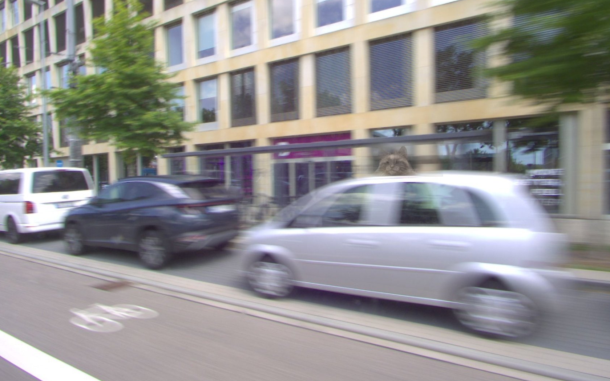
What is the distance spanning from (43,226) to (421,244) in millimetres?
9611

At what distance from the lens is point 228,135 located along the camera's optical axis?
64.6 feet

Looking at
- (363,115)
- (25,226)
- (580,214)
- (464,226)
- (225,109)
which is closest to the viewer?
(464,226)

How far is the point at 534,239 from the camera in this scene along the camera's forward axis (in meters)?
3.39

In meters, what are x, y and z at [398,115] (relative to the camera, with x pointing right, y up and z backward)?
(3.90, 3.03, -14.95)

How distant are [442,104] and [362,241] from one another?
11.8 m

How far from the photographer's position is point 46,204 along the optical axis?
925 cm

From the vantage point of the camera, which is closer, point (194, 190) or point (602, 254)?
point (194, 190)

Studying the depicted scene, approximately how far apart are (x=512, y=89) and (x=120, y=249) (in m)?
8.11

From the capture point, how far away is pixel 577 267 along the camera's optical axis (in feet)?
20.8

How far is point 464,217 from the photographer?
145 inches

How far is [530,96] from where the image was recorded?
724 centimetres

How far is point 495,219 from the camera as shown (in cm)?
354

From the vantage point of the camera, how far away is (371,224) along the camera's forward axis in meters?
4.00

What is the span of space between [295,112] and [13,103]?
15974 mm

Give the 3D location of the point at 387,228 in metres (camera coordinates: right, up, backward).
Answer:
(0.91, -0.41, -3.97)

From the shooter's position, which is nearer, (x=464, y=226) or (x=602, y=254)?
(x=464, y=226)

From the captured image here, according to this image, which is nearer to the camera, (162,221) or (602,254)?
(162,221)

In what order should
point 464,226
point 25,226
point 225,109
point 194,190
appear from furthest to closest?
point 225,109 → point 25,226 → point 194,190 → point 464,226

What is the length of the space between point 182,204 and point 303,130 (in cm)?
1172

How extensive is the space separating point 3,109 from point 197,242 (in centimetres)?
2000

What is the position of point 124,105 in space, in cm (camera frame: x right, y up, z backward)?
(-669, 303, -1299)

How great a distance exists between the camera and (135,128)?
13.5 meters
